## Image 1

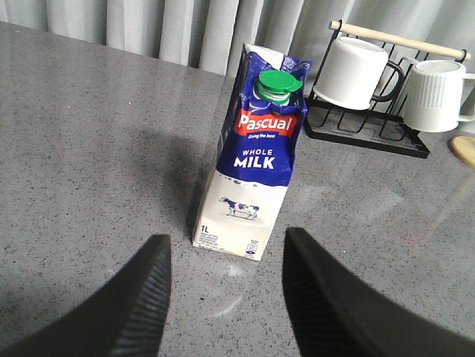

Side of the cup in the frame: right.
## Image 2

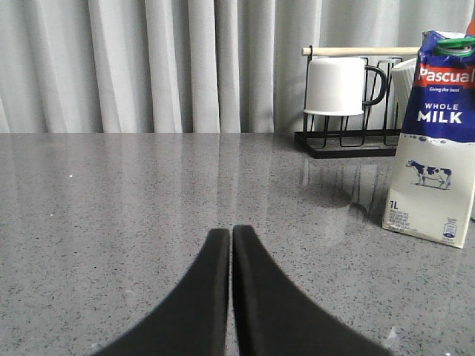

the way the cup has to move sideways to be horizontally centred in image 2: left.
